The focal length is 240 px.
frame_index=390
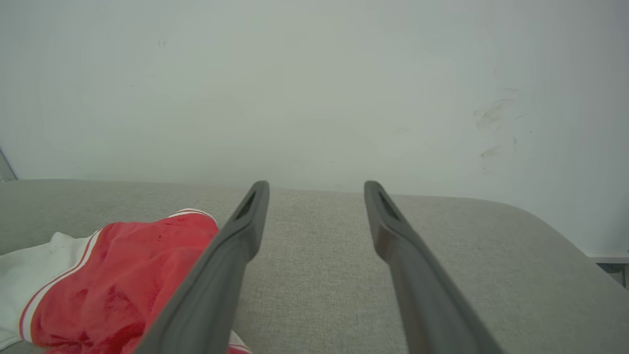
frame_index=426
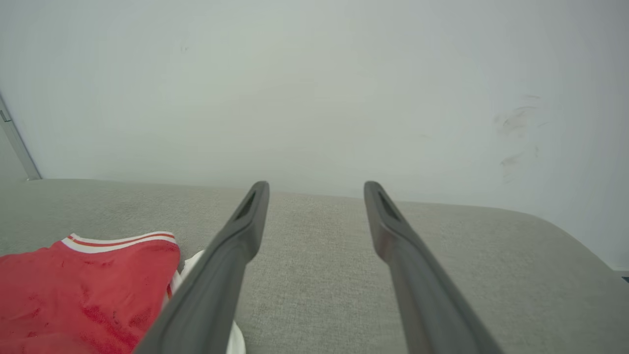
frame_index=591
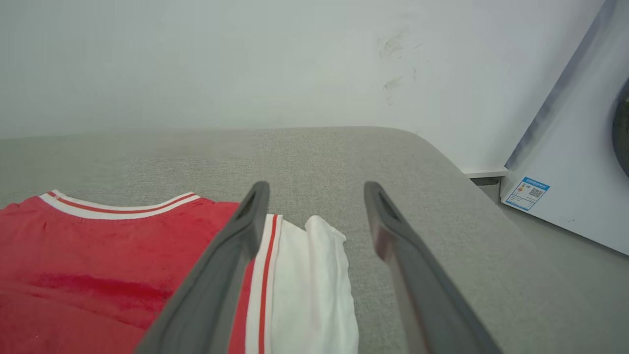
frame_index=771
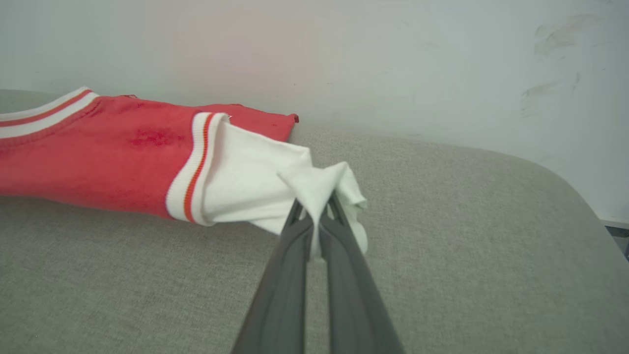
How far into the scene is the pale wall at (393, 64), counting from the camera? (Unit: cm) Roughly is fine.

42 cm.

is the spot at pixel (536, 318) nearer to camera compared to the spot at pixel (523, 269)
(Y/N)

Y.

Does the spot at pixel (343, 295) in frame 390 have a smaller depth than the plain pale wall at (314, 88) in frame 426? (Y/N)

Y.

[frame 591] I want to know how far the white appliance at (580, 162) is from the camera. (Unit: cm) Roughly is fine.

62 cm.

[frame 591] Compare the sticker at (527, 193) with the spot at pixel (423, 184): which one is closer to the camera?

The spot at pixel (423, 184).

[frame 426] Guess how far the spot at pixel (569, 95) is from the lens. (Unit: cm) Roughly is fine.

47 cm.

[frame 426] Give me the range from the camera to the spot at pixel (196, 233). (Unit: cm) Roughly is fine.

32 cm.

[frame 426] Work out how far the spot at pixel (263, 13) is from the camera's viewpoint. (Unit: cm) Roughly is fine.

48 cm.

